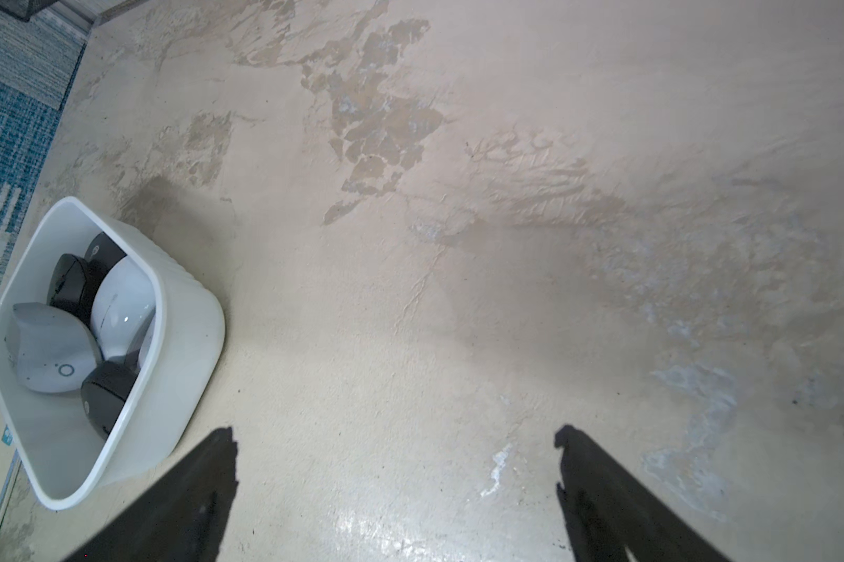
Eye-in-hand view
fingers to the white mouse at x=52, y=343 forward along the gripper's pointing direction (inches): 6.8
the black mouse at x=107, y=384 L/R of the gripper: left
depth reading for the black mouse at x=107, y=384 (inches): 11.2
lateral gap from the fingertips to the white mouse at x=52, y=343 (inches): left: 11.8
